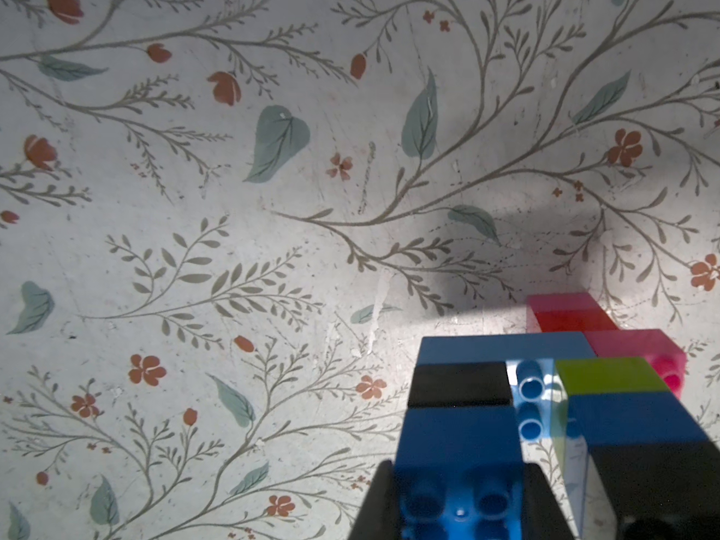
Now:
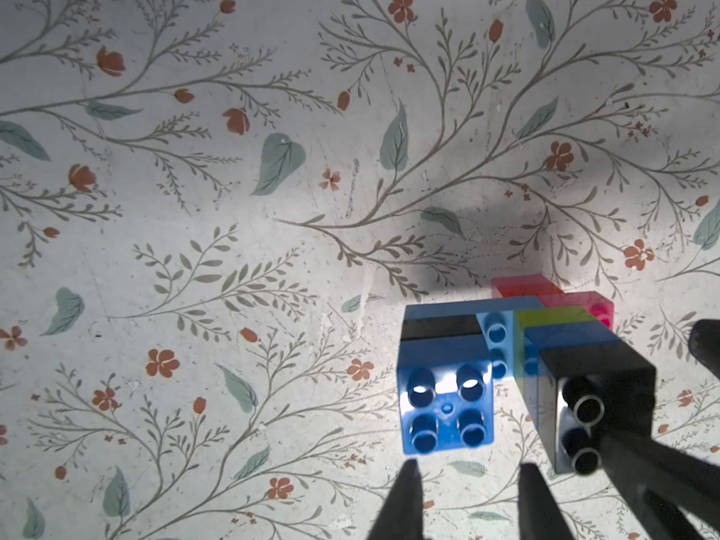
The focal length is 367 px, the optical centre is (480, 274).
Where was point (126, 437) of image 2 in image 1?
[111, 445]
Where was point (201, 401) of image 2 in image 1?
[191, 412]
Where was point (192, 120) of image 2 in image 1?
[171, 85]
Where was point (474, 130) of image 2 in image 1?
[521, 111]
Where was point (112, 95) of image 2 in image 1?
[70, 49]
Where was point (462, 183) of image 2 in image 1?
[501, 177]
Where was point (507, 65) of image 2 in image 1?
[569, 26]
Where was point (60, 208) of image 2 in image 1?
[18, 189]
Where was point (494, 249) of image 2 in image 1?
[534, 258]
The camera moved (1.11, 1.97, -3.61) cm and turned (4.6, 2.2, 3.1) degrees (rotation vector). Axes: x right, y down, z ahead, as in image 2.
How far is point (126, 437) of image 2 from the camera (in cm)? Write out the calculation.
Same point in image 1: (111, 445)
Lens distortion: small, but non-square pixels can throw off triangulation
Estimated depth ≈ 20.5 cm
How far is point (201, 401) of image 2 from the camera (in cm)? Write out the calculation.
Same point in image 1: (191, 412)
Lens distortion: small, but non-square pixels can throw off triangulation
Estimated depth ≈ 20.7 cm
